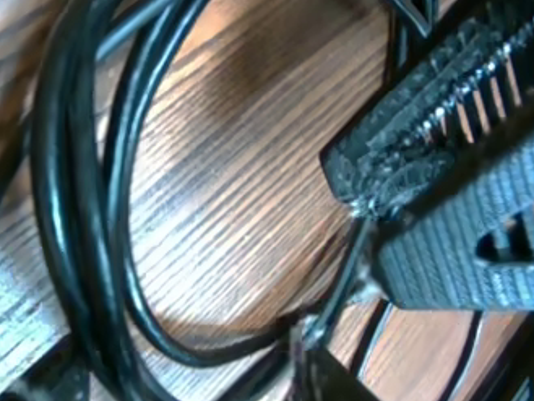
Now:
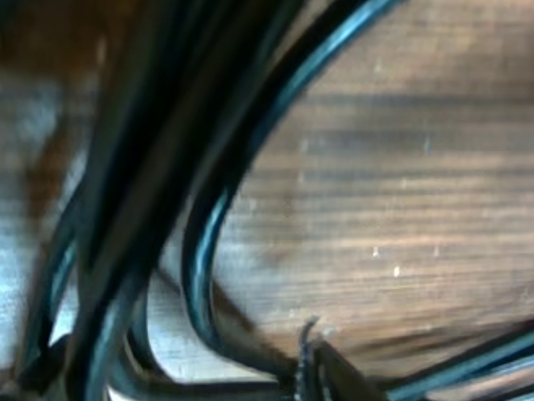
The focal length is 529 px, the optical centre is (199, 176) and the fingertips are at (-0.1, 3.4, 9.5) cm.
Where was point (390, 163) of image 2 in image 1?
[204, 194]
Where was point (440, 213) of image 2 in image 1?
[259, 190]
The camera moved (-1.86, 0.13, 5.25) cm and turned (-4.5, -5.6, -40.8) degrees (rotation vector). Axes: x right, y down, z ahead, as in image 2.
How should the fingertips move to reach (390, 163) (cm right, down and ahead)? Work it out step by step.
In image 1: (204, 194)
Lens distortion: small
Without the rotation = (204, 194) rotated by (4.5, 5.6, 40.8) degrees = (253, 172)
Disparity in x = 253 − 390 = -137 px
Pixels from centre = 253 − 199 = 54 px
Depth = (focal length × move right − pixels from centre × move ahead) / disparity = (529 × (-1.86) − 54 × 5.25) / (-137) = (-983.94 − 283.5) / (-137) = -1267.44 / (-137) = 9.3 cm
Right of the camera = (x − centre x) × depth / focal length = (390 − 199) × 9.3 / 529 = 3.4 cm
Down from the camera = (y − centre y) × depth / focal length = (163 − 176) × 9.3 / 529 = -0.2 cm
From the fingertips = (right, down, depth) − fingertips = (3.4, -0.2, 9.3) − (-0.1, 3.4, 9.5) = (3.5, -3.6, -0.2) cm
Would closing now pinch that exact spot? no
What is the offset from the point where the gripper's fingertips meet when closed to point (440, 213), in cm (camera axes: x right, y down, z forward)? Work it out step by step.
In image 1: (259, 190)
Lens distortion: small
Without the rotation = (259, 190) rotated by (4.5, 5.6, 40.8) degrees = (298, 206)
Disparity in x = 298 − 440 = -142 px
Pixels from centre = 298 − 199 = 99 px
Depth = (focal length × move right − pixels from centre × move ahead) / disparity = (529 × (-1.86) − 99 × 5.25) / (-142) = (-983.94 − 519.75) / (-142) = -1503.69 / (-142) = 10.6 cm
Right of the camera = (x − centre x) × depth / focal length = (440 − 199) × 10.6 / 529 = 4.8 cm
Down from the camera = (y − centre y) × depth / focal length = (213 − 176) × 10.6 / 529 = 0.7 cm
From the fingertips = (right, down, depth) − fingertips = (4.8, 0.7, 10.6) − (-0.1, 3.4, 9.5) = (4.9, -2.7, 1.1) cm
Would closing now pinch that exact spot? no
